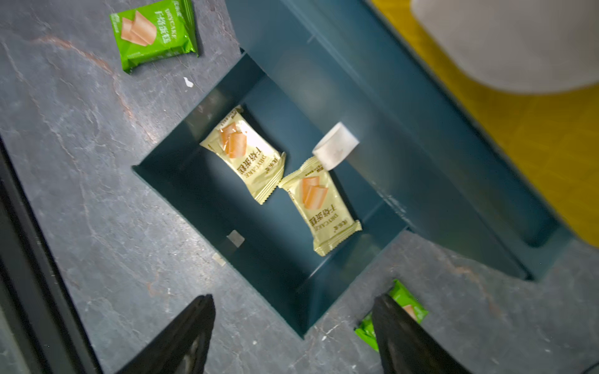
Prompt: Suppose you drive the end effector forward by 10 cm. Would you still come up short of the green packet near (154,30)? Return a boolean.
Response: true

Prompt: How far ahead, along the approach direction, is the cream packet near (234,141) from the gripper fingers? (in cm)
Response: roughly 14.2 cm

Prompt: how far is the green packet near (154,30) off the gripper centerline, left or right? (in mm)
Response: left by 137 mm

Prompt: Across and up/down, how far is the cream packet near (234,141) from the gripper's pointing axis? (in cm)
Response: left by 6.1 cm / up by 3.2 cm

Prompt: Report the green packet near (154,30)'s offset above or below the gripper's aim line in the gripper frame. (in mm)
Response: up by 124 mm

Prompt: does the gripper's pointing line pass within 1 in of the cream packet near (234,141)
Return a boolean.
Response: false

